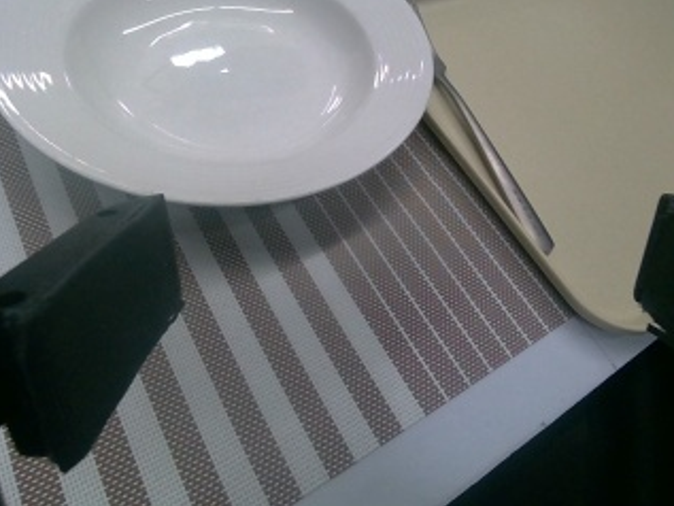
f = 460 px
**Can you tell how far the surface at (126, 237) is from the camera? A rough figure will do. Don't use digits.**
seven centimetres

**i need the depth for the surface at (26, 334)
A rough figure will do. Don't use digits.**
six centimetres

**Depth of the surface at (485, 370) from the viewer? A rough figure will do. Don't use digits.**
twenty centimetres

